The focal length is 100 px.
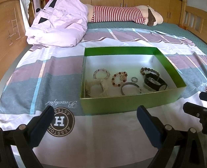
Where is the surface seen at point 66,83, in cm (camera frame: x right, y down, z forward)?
(-11.7, -0.2, 31.4)

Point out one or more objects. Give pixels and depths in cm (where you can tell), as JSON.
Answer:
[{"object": "striped plush toy", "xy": [120, 13], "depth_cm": 80.7}, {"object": "pink duvet", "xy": [60, 27], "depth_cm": 48.0}, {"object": "grey bangle", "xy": [130, 88]}, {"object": "pale bead bracelet", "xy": [102, 73]}, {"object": "black watch", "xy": [155, 83]}, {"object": "red bead bracelet", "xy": [119, 79]}]

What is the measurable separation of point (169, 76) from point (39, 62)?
0.534m

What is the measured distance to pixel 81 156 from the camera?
172 millimetres

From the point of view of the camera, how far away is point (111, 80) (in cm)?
32.3

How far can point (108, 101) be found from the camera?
204 mm

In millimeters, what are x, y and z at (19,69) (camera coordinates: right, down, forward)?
(-407, -65, 369)

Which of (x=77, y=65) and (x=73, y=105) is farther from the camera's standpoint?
(x=77, y=65)

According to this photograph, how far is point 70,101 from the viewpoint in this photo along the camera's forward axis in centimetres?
26.8

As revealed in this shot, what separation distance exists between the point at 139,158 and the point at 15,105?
38.3 cm

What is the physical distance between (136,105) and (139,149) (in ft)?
0.349

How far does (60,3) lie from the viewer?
0.482m

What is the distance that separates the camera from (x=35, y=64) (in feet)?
1.262

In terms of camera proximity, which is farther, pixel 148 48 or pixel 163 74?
pixel 148 48

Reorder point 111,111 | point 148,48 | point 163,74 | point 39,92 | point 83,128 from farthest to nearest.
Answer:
point 148,48, point 163,74, point 39,92, point 111,111, point 83,128

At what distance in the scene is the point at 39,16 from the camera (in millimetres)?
415

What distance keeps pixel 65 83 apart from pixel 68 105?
84 millimetres

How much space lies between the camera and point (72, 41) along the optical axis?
451 millimetres
